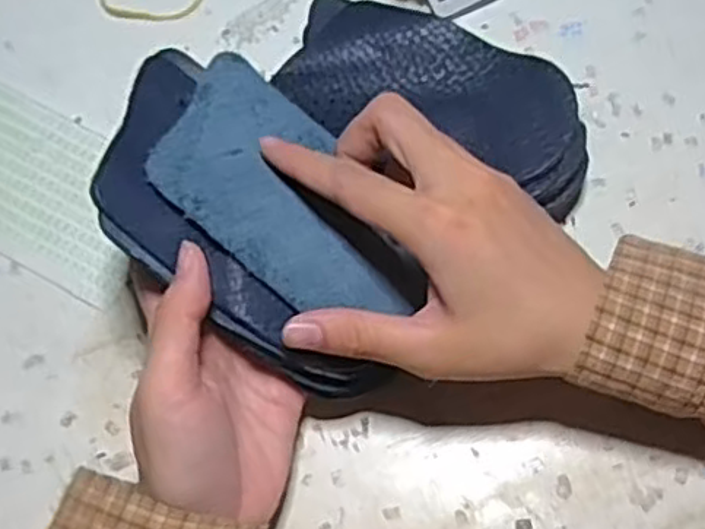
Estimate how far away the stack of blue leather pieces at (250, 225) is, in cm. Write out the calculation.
Edge pixels: (138, 70), (424, 303)
Physical span ≈ 14.5 cm
Span in the image = √((424 - 138)² + (303 - 70)²) = 369 px
Focal length ≈ 830 px
Distance = focal length × physical span / span in the image = 830 × 14.5 / 369 = 32.6 cm
